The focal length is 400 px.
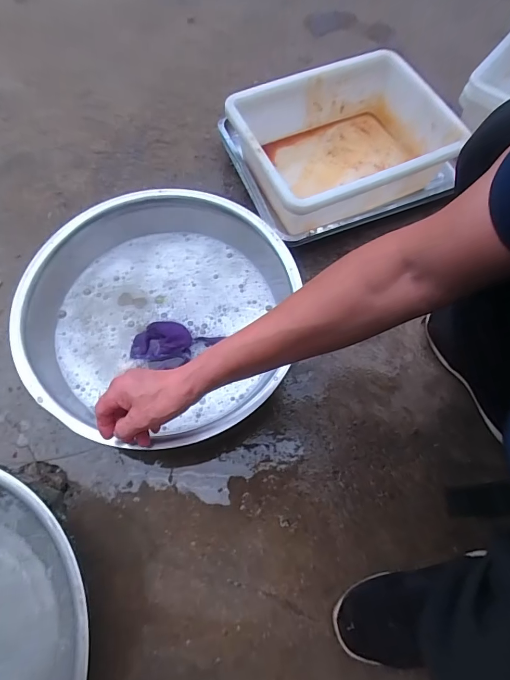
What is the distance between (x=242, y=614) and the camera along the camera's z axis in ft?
1.693

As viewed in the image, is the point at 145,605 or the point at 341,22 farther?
the point at 341,22

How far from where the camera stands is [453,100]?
109.8cm

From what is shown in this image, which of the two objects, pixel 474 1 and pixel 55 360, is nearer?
pixel 55 360

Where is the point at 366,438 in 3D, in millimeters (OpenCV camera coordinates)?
(171, 151, 608)

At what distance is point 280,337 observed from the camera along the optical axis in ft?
1.245

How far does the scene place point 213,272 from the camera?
668 mm

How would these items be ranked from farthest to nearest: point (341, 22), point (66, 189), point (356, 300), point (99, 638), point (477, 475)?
point (341, 22) → point (66, 189) → point (477, 475) → point (99, 638) → point (356, 300)

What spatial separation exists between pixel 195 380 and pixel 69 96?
31.53 inches

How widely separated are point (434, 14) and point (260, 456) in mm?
1166

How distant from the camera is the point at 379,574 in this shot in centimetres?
53.9

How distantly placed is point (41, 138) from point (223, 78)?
411mm

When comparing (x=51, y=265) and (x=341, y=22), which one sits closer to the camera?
(x=51, y=265)

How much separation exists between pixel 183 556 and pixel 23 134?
0.860m

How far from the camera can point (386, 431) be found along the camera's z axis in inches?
24.12

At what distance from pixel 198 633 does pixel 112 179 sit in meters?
0.781

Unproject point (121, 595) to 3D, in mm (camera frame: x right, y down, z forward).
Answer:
(-180, 344, 533)

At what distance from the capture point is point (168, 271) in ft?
2.189

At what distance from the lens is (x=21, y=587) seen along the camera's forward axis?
51.2cm

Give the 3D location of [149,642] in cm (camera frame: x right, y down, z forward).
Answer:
(-13.5, 38.7, 50.6)

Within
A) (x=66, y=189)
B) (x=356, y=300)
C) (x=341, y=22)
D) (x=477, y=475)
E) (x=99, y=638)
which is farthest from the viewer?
(x=341, y=22)

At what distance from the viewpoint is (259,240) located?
65.1 cm

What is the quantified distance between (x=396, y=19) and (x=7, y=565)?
1.371 m
